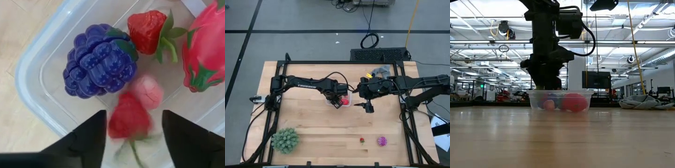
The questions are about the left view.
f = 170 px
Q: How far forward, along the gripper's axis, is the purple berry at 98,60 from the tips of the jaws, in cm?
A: ~1.1 cm
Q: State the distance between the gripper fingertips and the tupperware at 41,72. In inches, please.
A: ~4.1 in
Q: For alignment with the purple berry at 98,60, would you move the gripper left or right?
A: left
